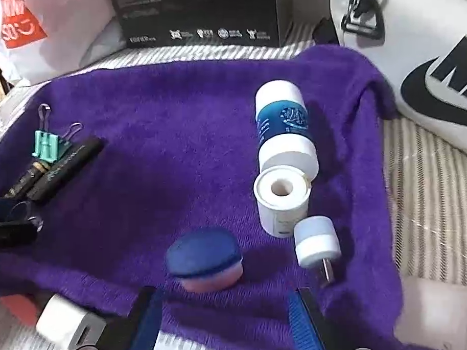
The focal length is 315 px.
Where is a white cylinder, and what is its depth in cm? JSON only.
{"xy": [281, 199], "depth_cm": 16.1}
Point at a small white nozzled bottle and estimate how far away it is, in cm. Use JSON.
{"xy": [315, 248], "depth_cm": 15.1}
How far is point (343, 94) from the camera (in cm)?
20.9
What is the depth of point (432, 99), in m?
0.18
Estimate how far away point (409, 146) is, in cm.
21.0
